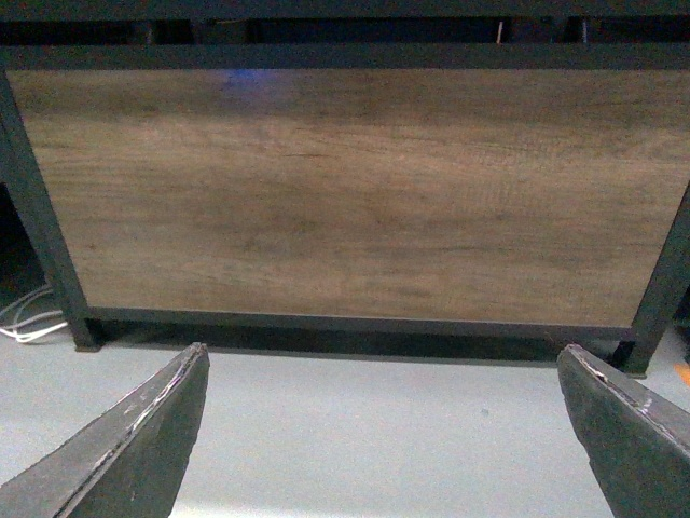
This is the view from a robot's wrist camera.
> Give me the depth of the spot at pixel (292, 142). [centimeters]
roughly 59.2 cm
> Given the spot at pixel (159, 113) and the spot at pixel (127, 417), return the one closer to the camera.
the spot at pixel (127, 417)
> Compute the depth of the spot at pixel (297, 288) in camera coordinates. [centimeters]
roughly 72.6 cm
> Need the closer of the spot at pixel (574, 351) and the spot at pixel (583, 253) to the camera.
the spot at pixel (574, 351)
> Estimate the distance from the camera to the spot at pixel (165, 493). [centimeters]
roughly 8.1 cm
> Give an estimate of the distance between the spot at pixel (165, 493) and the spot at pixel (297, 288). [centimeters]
roughly 64.6 cm
